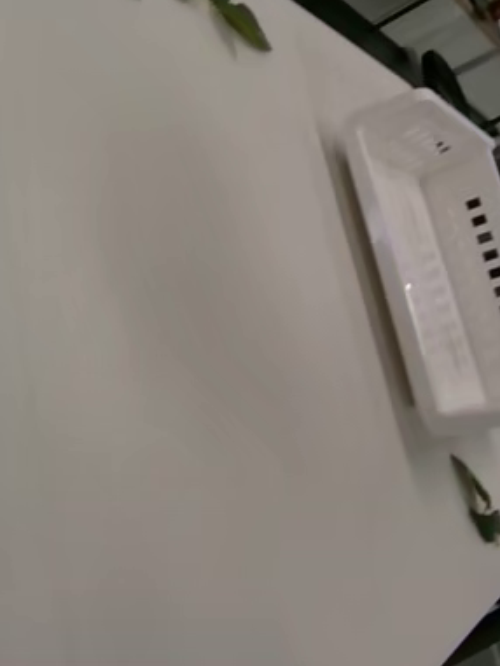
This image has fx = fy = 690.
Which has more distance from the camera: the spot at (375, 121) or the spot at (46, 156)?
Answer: The spot at (375, 121).
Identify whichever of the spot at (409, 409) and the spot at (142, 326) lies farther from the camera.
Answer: The spot at (409, 409).
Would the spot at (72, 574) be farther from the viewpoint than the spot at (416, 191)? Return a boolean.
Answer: False
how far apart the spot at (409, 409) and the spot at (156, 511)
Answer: ~15.3 inches.
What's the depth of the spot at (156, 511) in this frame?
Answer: ~16.1 inches.
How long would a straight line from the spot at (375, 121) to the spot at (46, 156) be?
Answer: ~17.5 inches.
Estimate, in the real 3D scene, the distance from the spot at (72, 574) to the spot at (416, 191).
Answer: ~29.0 inches.
